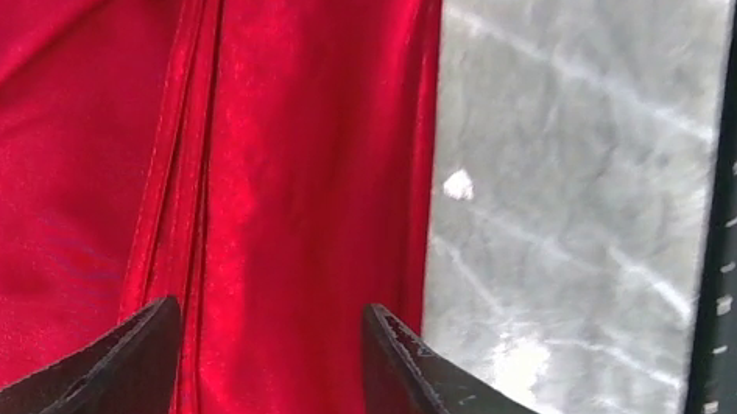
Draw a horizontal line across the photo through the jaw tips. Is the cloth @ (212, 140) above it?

yes

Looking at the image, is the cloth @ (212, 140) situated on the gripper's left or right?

left

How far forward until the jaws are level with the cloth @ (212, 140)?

approx. 7.2 cm

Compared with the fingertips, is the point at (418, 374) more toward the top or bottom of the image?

bottom

